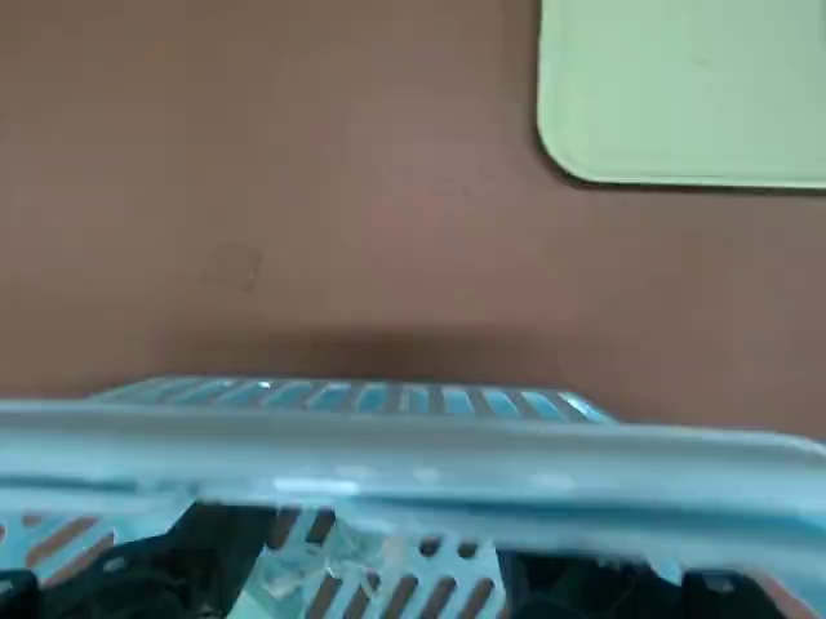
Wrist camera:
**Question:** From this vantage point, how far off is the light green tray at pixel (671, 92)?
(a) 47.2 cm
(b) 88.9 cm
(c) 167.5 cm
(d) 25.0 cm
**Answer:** d

